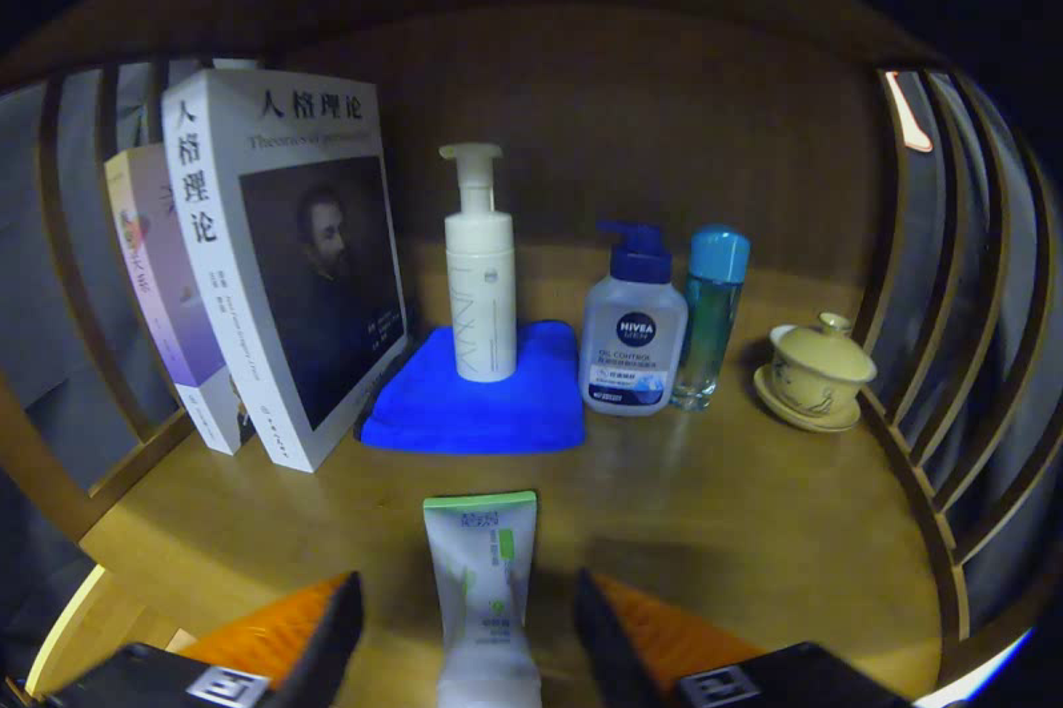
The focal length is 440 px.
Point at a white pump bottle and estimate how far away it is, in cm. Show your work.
Location: (480, 266)
Edge pixels: (447, 264), (515, 260)
Size in the image = sqrt((515 - 447)**2 + (264 - 260)**2) = 68 px
Physical size ~ 4.1 cm
Distance from the camera = focal length * physical size / size in the image = 440 * 4.1 / 68 = 26.5 cm
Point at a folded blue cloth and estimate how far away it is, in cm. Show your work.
Location: (480, 406)
Edge pixels: (385, 387), (578, 387)
Size in the image = 578 - 385 = 193 px
Physical size ~ 12.3 cm
Distance from the camera = focal length * physical size / size in the image = 440 * 12.3 / 193 = 28.0 cm
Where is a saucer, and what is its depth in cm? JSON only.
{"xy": [809, 422], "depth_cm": 23.3}
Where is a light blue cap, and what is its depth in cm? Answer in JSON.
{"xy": [721, 253], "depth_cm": 20.5}
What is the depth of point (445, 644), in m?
0.153
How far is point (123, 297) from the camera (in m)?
0.527
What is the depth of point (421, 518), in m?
0.218
